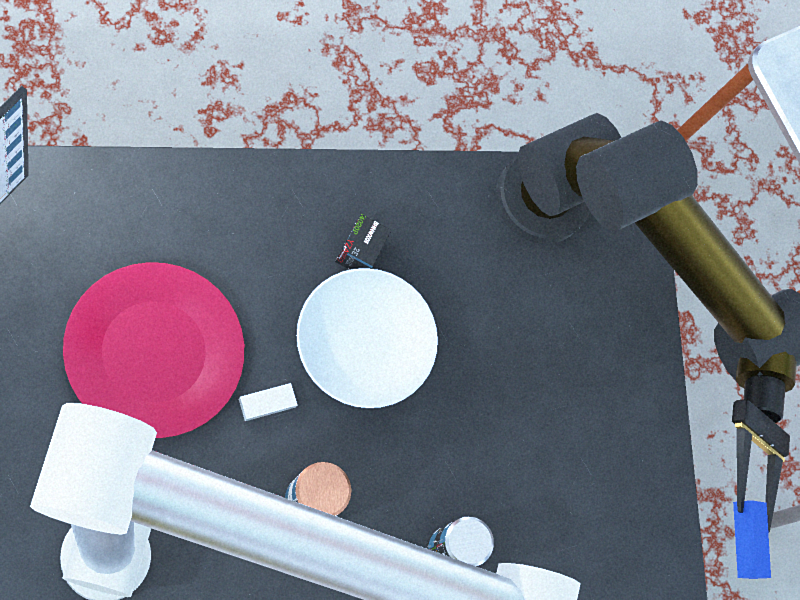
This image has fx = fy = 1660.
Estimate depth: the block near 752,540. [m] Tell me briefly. Depth: 2.24 m.
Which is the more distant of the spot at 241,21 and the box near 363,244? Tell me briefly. Farther: the spot at 241,21
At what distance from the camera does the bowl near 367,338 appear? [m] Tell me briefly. Approximately 2.35 m.
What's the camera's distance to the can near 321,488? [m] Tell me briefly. It's roughly 2.18 m from the lens.
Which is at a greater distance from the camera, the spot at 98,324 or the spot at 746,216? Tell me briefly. My answer is the spot at 746,216.
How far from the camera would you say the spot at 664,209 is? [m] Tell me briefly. The camera is 2.15 m from the spot at 664,209.
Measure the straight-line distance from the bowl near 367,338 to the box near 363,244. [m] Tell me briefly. Around 0.14 m, point to point.
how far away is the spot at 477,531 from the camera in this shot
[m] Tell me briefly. Estimated at 2.19 m.
